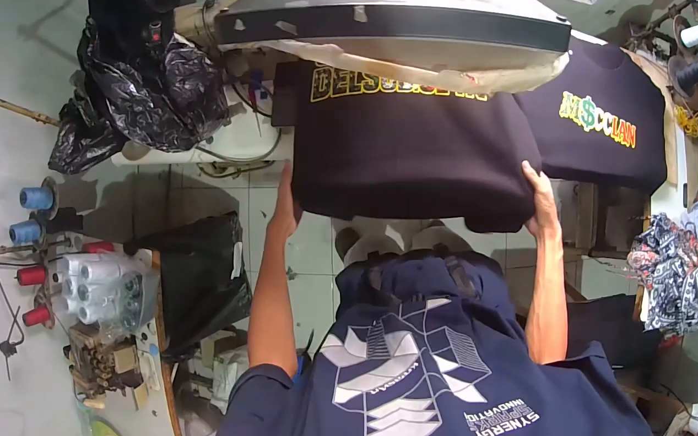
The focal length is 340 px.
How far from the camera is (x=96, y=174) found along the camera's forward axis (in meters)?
1.10

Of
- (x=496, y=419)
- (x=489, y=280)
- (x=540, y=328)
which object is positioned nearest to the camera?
(x=496, y=419)

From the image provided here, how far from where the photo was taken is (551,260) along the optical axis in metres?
0.49

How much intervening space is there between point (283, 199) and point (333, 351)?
32.4cm

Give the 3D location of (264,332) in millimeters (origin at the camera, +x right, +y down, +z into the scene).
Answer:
(-123, 169, 464)

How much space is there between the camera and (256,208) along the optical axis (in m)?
1.59

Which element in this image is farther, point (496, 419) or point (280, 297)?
point (280, 297)

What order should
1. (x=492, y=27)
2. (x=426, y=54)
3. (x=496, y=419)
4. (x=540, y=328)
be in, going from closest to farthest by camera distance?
1. (x=496, y=419)
2. (x=492, y=27)
3. (x=426, y=54)
4. (x=540, y=328)

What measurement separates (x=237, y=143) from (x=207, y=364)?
1.36m

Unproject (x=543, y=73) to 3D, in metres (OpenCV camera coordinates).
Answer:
(0.206, -0.148, 0.288)

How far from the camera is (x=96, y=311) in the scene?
0.65 meters

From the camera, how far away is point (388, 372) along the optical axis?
0.33 m

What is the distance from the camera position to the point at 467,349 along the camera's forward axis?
1.209 feet

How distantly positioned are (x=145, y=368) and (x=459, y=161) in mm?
1082

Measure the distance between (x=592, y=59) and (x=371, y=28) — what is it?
0.77 m

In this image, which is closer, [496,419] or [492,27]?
[496,419]

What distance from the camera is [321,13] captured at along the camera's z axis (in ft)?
0.92

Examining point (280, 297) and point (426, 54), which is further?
point (280, 297)

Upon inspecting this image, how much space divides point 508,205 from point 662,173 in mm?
649

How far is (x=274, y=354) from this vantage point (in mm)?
434

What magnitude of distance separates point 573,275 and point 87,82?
2.01 m

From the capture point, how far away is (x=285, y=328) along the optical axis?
482 millimetres

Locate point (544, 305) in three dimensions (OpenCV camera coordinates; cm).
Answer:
(31.0, 15.0, 46.7)
